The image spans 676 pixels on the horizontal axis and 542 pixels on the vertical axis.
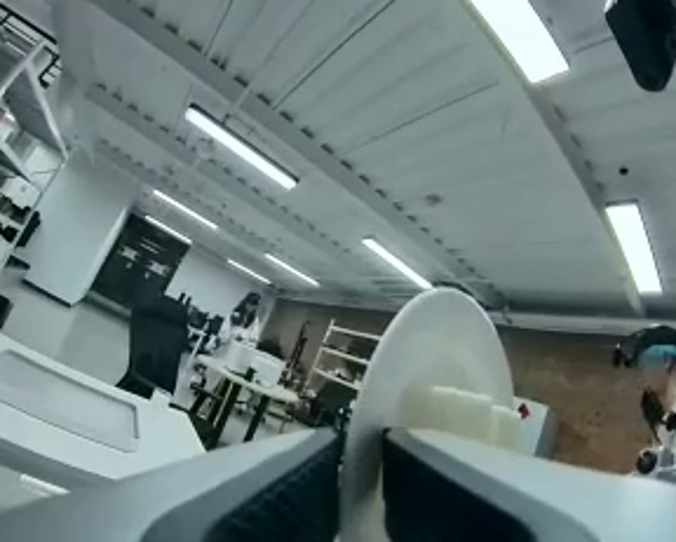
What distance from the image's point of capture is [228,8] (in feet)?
6.317

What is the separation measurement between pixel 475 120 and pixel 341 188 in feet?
4.536

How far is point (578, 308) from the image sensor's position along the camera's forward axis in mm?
3619

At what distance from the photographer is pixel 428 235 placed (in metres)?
3.636

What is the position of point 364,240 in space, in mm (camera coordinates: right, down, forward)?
(278, -318, 3659)

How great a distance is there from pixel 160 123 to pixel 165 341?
2.902 m

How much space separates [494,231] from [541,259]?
0.593m

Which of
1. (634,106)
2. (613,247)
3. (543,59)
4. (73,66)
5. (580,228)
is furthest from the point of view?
(73,66)

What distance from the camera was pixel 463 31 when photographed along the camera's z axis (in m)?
1.325

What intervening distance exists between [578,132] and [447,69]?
850 millimetres

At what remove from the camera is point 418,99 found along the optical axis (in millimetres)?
2080

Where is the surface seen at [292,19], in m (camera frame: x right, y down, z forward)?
(-0.296, -1.521, 1.870)

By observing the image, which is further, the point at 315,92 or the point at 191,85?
the point at 191,85

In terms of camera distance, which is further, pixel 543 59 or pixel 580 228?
pixel 580 228

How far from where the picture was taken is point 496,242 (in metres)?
3.263

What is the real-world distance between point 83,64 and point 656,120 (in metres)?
4.733

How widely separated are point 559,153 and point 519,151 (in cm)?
43.5

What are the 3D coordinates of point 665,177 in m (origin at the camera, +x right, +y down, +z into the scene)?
(1.988, -0.565, 1.621)

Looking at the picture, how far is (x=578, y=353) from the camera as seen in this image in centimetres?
332.2

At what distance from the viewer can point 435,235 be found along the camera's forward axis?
3.681 metres

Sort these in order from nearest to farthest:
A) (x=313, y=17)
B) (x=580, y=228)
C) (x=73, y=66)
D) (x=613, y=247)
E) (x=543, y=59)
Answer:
(x=543, y=59) < (x=313, y=17) < (x=613, y=247) < (x=580, y=228) < (x=73, y=66)

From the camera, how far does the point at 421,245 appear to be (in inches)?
141.80

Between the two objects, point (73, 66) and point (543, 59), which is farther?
point (73, 66)
